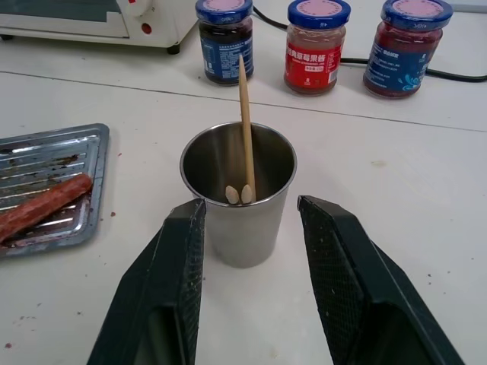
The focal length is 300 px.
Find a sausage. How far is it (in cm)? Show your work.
Pixel: (29, 213)
Edge pixels: (37, 196), (48, 215)
Size in pixels = √((48 − 37)² + (215 − 196)²) = 22 px
Real size ≈ 1.7 cm
Depth = focal length × real size ÷ size in pixels = 300 × 1.7 ÷ 22 = 23.2 cm
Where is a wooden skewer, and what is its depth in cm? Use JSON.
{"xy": [242, 77], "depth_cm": 18.2}
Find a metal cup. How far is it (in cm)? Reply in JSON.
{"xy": [240, 231], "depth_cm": 17.7}
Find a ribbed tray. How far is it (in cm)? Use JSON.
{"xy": [38, 161], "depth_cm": 28.4}
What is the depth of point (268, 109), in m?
0.34
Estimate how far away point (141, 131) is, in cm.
31.9
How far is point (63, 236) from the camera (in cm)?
22.8
